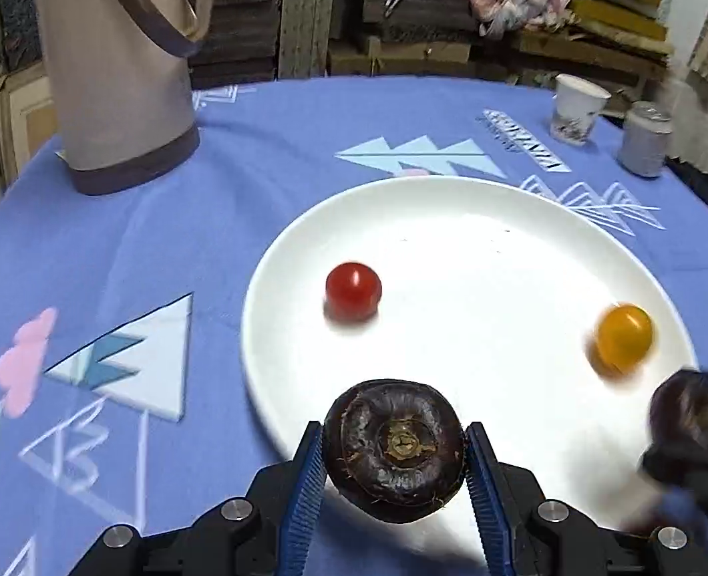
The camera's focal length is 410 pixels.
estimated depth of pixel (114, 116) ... 12.6 inches
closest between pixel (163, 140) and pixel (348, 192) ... Pixel (348, 192)
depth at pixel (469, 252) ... 11.0 inches
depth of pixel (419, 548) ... 4.7 inches
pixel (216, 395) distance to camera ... 8.0 inches
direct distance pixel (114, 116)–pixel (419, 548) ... 16.2 inches
